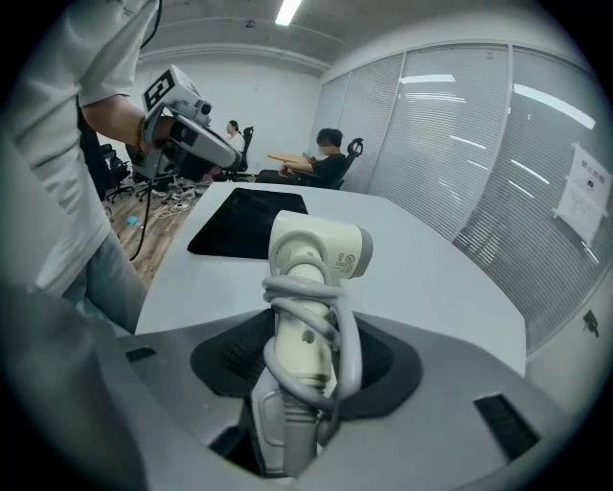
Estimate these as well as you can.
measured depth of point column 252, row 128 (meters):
2.23
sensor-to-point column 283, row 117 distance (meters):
2.57
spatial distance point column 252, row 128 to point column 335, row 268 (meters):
3.18
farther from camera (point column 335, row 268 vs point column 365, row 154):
point column 365, row 154
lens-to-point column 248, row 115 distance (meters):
2.36
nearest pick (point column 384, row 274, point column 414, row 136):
point column 384, row 274
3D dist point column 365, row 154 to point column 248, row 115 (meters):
2.62
